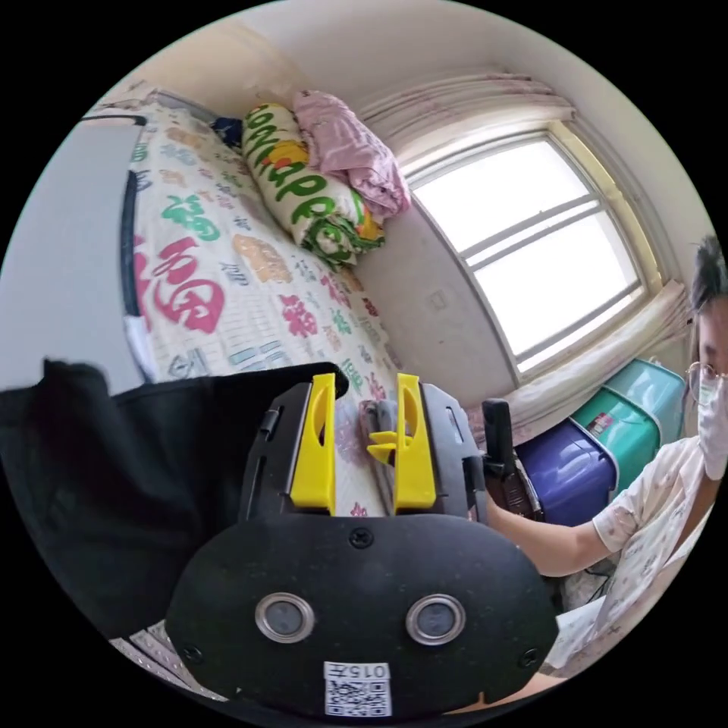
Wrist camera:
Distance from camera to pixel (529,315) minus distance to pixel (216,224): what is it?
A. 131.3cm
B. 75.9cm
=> B
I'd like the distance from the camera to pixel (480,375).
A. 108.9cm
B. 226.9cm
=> A
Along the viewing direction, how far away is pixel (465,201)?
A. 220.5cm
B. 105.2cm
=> B
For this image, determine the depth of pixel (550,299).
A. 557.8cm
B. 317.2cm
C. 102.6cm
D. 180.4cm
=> C
